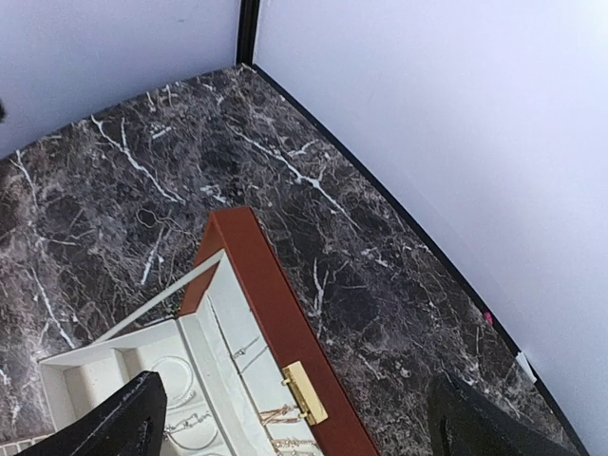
Question: Let me know the depth of the surface at x=44, y=311. Tell me briefly.
Answer: Looking through the camera, the surface at x=44, y=311 is about 12.8 inches away.

Question: How far off is the surface at x=420, y=211 from whoever took this picture? Tell me briefly.
Answer: The distance from the camera to the surface at x=420, y=211 is 20.0 inches.

Question: I'm checking: the surface at x=299, y=428 further than 4.5 inches from the camera? (Y/N)
Answer: Y.

Question: From where this photo was taken, how far away is the surface at x=547, y=423? Tell me briefly.
Answer: The depth of the surface at x=547, y=423 is 13.9 inches.

